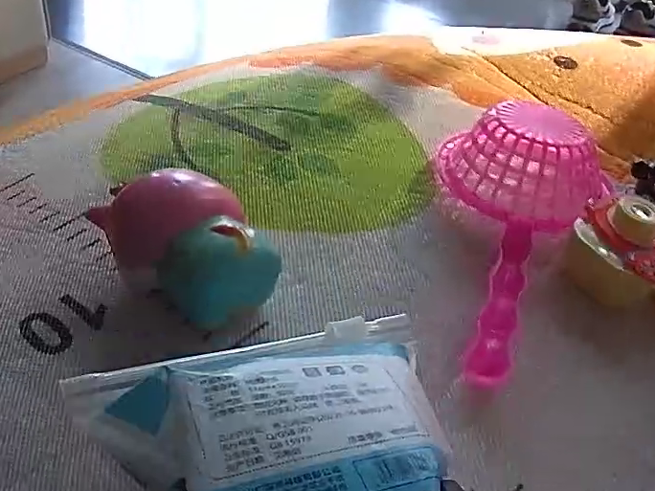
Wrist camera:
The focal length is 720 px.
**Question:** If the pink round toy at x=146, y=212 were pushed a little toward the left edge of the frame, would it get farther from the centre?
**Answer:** yes

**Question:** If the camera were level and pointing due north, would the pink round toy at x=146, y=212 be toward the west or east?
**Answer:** west

